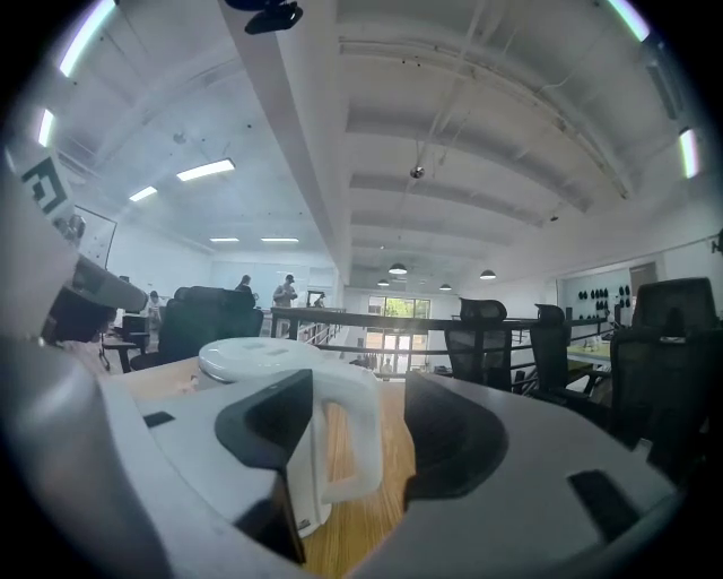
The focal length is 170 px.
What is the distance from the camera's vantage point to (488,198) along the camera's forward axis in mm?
3328

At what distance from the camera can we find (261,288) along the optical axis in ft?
18.254

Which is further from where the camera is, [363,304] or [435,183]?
[363,304]

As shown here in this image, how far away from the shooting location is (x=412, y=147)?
2397 millimetres

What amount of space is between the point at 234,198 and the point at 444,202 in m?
5.613

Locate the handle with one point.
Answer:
[356, 435]

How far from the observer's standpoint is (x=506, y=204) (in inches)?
130.23

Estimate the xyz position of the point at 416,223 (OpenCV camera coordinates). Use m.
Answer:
(1.648, -1.896, 4.805)

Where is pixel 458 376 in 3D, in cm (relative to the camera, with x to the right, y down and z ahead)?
(54.5, 50.8, 81.8)

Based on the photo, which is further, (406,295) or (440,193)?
(406,295)

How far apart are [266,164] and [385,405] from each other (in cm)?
420.2

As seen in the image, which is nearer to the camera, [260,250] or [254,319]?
[254,319]

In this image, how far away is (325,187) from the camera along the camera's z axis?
5.708ft

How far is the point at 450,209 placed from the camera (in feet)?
13.005

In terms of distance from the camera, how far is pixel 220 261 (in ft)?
18.139

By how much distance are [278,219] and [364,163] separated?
136.14 inches

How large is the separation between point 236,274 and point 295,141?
6.275 metres

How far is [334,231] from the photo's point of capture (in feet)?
8.771
